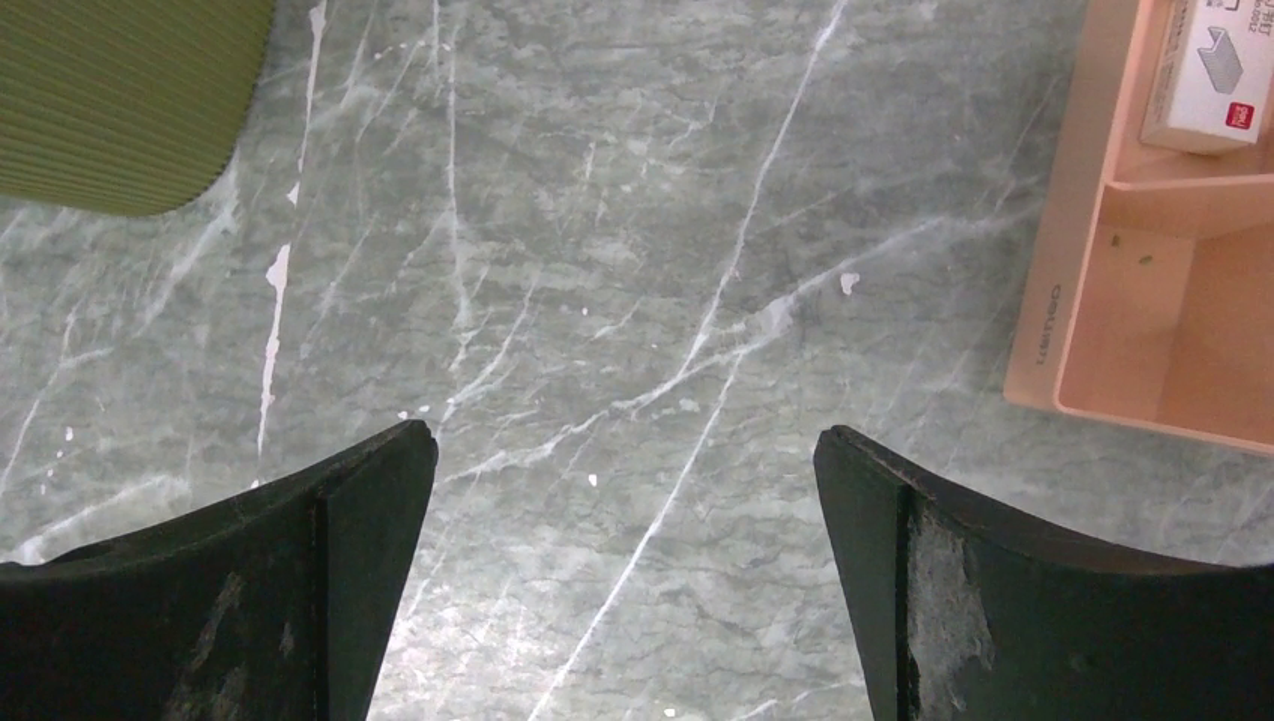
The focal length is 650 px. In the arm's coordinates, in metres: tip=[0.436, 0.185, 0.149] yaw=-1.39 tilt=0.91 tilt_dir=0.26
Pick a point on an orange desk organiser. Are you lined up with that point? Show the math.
Orange desk organiser: at (1144, 344)
Where the gripper would land if it went straight down: (672, 410)
Offset right in the picture: about 0.195 m
Offset up in the picture: about 0.028 m
Picture right, in the arm's axes = (cos(yaw), sin(yaw)) = (cos(-1.39), sin(-1.39)) = (0.180, -0.984)
Picture up, in the arm's axes = (-sin(yaw), cos(yaw)) = (0.984, 0.180)
Move = offset right * picture right + offset up * picture up = 0.195 * (0.180, -0.984) + 0.028 * (0.984, 0.180) = (0.063, -0.187) m
Goal = tip + move = (0.436, 0.185) + (0.063, -0.187) = (0.499, -0.002) m
Length of the move = sqrt(0.063^2 + (-0.187)^2) = 0.197 m
Lined up (within 0.02 m)? 0.197 >= 0.02, so no
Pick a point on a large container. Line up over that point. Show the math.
Large container: at (125, 71)
Where the gripper would land if it went straight down: (672, 410)
Offset right in the picture: about -0.193 m
Offset up in the picture: about 0.126 m
Picture right, in the arm's axes = (cos(yaw), sin(yaw)) = (cos(-1.39), sin(-1.39)) = (0.180, -0.984)
Picture up, in the arm's axes = (-sin(yaw), cos(yaw)) = (0.984, 0.180)
Move = offset right * picture right + offset up * picture up = -0.193 * (0.180, -0.984) + 0.126 * (0.984, 0.180) = (0.089, 0.213) m
Goal = tip + move = (0.436, 0.185) + (0.089, 0.213) = (0.525, 0.398) m
Length of the move = sqrt(0.089^2 + 0.213^2) = 0.231 m
Already lined up (within 0.02 m)? 0.231 >= 0.02, so no
